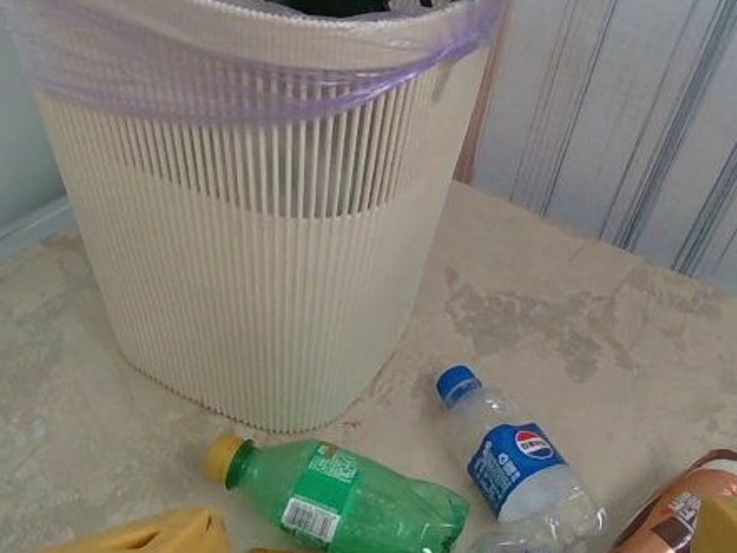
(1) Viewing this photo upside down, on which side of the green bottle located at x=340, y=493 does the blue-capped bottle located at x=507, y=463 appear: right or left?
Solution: Left
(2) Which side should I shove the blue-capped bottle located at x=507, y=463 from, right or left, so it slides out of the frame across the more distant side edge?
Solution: Right
